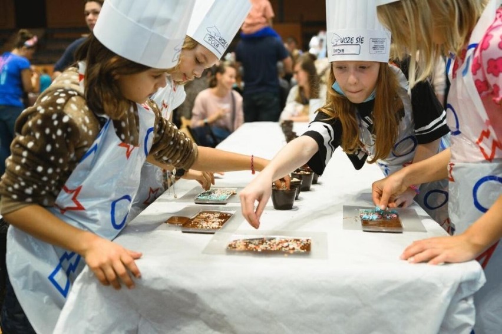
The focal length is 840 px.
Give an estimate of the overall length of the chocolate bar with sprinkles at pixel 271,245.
0.15 metres

